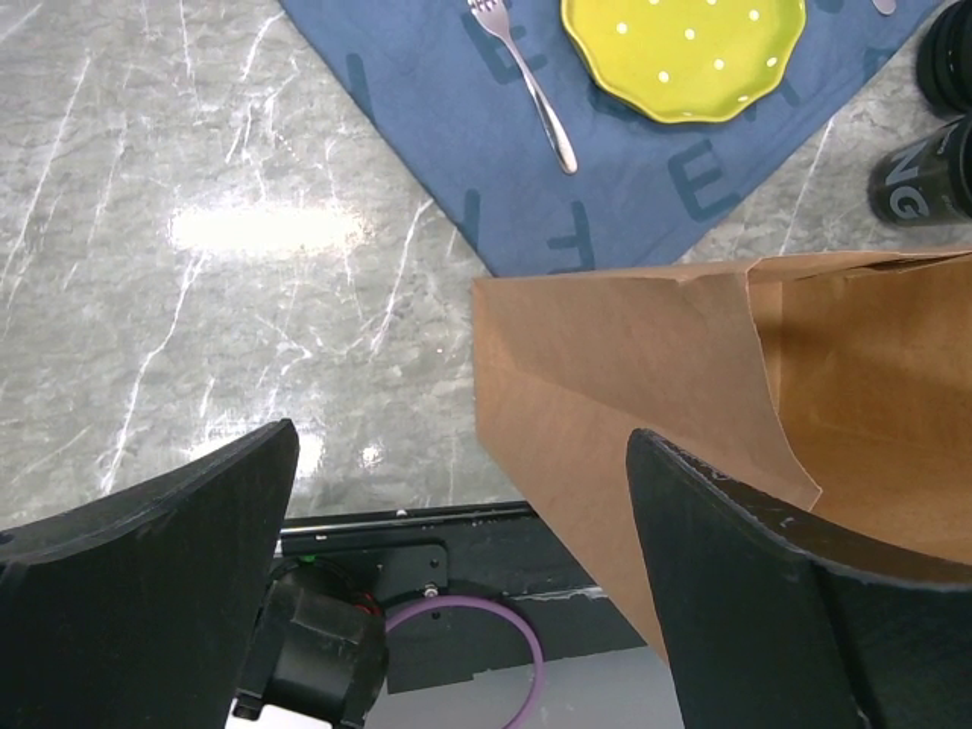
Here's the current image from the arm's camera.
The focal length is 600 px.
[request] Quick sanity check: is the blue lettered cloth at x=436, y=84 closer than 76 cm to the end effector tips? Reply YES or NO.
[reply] YES
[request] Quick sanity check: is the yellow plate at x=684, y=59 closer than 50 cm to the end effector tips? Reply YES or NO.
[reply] YES
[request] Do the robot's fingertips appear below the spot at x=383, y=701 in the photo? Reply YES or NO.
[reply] NO
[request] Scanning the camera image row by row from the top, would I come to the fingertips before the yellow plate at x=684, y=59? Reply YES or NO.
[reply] NO
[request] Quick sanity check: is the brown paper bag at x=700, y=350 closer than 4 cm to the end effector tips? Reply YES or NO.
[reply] NO
